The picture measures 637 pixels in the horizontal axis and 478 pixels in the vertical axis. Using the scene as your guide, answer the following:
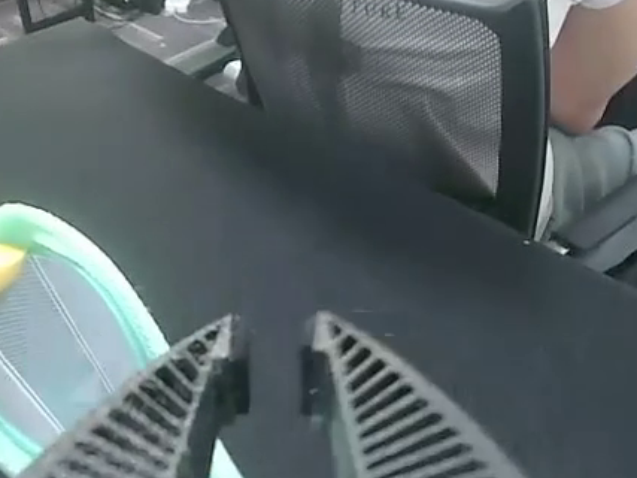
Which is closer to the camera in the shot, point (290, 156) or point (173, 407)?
point (173, 407)

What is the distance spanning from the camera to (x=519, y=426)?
0.388m

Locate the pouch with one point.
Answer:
(32,332)

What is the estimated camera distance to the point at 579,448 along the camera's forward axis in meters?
0.380

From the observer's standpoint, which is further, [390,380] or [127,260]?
[127,260]

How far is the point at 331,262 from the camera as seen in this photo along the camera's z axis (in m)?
0.476

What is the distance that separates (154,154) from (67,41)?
0.707 ft

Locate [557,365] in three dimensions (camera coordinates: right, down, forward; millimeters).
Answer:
(146, 77, 421)

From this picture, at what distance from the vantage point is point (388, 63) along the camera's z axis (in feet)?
1.894

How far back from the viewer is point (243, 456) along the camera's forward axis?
0.366m

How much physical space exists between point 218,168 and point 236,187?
0.029m

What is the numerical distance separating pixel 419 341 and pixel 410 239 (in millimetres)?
95

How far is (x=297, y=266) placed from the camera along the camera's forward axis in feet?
1.544

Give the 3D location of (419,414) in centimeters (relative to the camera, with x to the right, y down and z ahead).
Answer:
(1.5, 2.6, 10.3)

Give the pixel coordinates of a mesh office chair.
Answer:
[358, 61]

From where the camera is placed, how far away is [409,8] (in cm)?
52.4

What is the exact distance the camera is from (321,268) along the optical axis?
1.548 ft

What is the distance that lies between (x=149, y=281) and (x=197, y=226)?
0.062 m

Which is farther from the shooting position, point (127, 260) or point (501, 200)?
point (501, 200)
